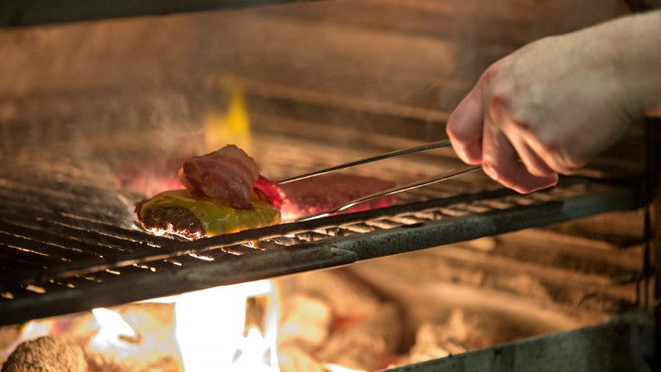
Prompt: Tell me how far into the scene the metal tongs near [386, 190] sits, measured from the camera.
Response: 0.946 m.

